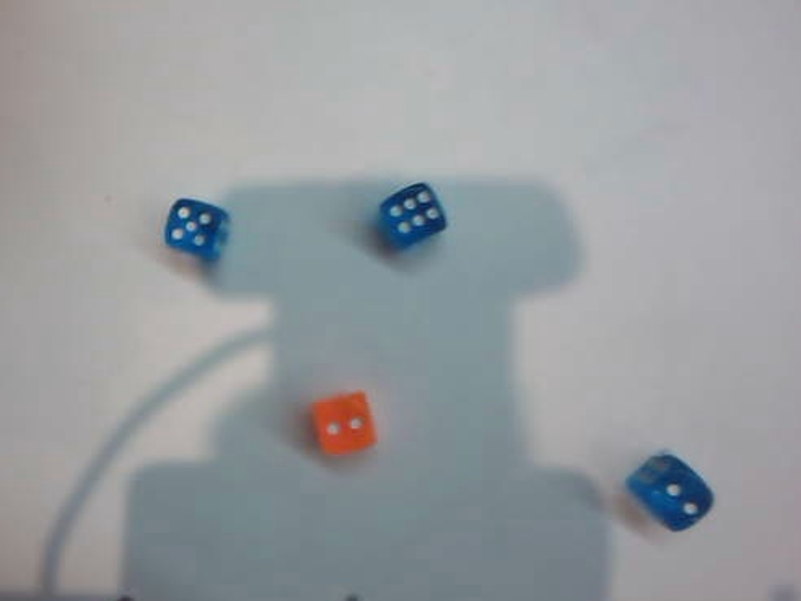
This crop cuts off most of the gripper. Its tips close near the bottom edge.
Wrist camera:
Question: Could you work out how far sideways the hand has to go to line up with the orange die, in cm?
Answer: right by 1.5cm

